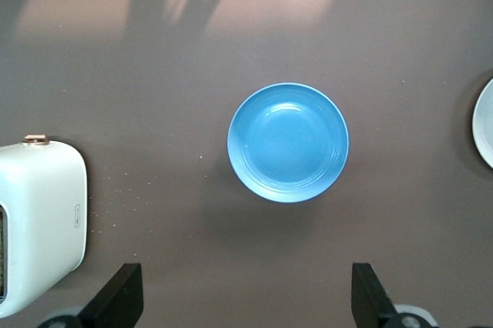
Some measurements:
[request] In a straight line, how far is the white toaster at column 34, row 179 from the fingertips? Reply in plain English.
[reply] The distance from the fingertips to the white toaster is 0.44 metres.
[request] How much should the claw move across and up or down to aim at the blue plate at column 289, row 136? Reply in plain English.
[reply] In the plane at right angles to the fingers, the tool must move to align with the blue plate by 0.04 metres to the right and 0.02 metres up.
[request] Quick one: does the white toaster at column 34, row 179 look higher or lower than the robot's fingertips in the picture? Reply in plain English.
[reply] The white toaster at column 34, row 179 is higher in the picture.
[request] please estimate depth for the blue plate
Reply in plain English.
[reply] Looking through the camera, the blue plate is about 0.60 metres away.
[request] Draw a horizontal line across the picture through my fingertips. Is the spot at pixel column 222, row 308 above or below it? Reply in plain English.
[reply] The spot at pixel column 222, row 308 appears below the fingertips in the picture.
